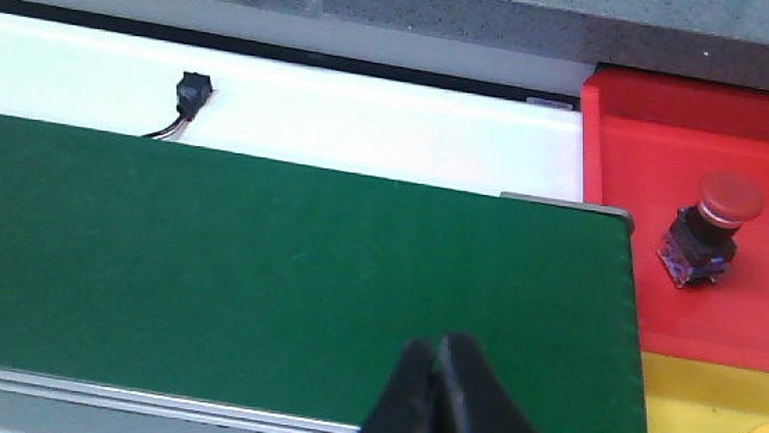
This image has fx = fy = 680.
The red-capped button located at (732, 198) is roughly three centimetres across.
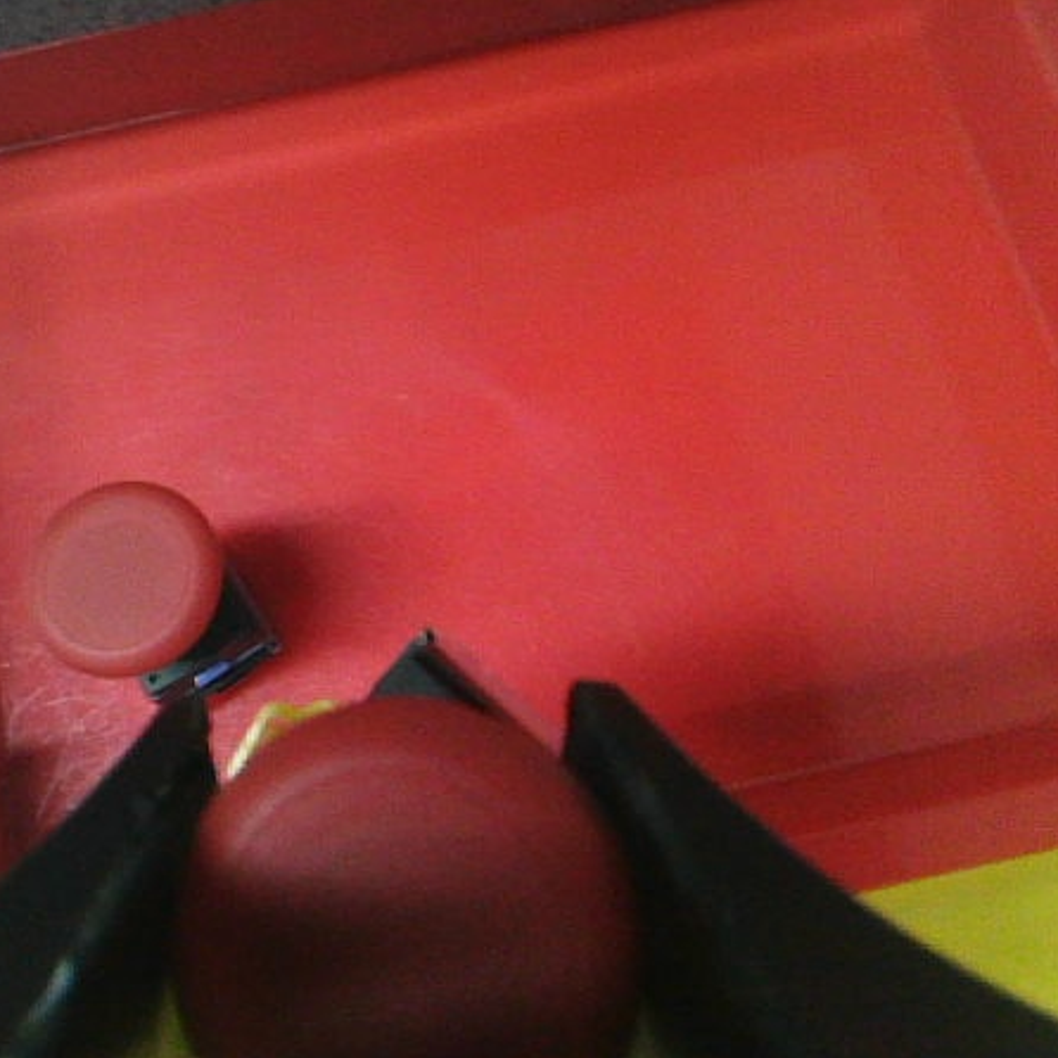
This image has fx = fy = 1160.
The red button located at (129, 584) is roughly three centimetres across.
